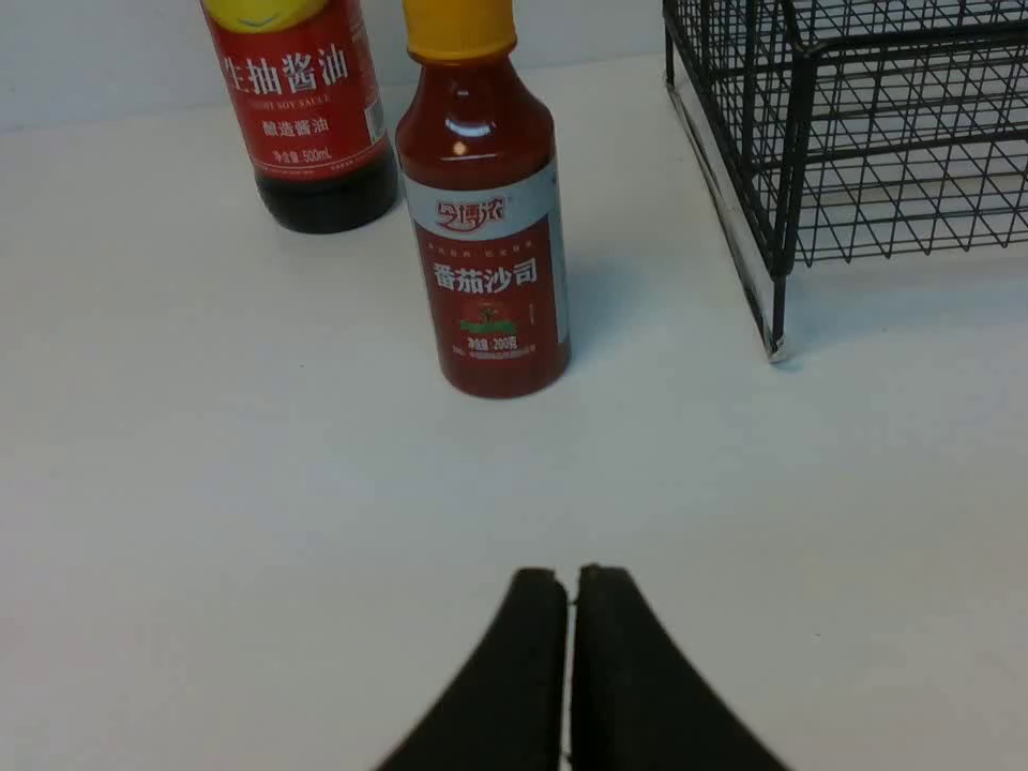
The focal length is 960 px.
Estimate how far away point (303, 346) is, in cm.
39.1
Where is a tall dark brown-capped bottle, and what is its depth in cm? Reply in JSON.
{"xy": [310, 127], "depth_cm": 41.4}
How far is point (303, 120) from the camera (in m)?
0.411
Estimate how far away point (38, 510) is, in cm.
33.4
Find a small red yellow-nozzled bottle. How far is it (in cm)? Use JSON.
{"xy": [493, 268], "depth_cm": 31.4}
